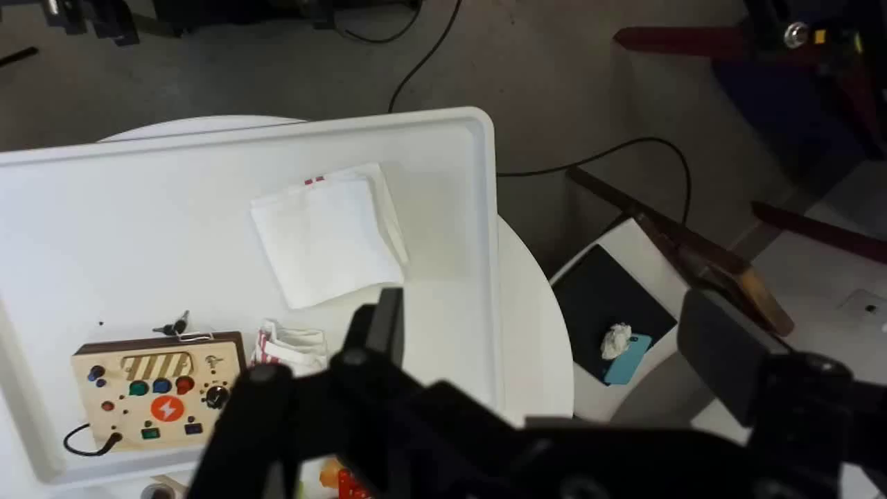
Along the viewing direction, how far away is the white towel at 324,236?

approx. 626 mm

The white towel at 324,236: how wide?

approx. 164 mm

